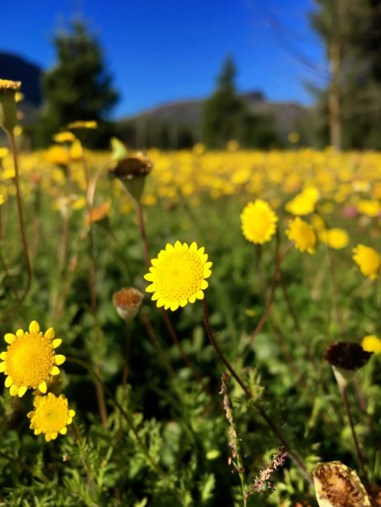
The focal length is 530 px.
In this image, the depth of the flower stem at (x=249, y=393) is roughly 0.198 m.
The estimated depth of the wilted flower bud at (x=133, y=174) from the camera is 0.246 m.
The yellow flower at (x=178, y=275) has a depth from the camera of 0.180 m.
From where the picture was taken, the flower center disc at (x=30, y=359) is about 0.180 m away.
The photo places the spot at (x=188, y=296) at a depth of 0.178 m.
From where the picture was taken, the spot at (x=367, y=268) is about 0.263 m away.
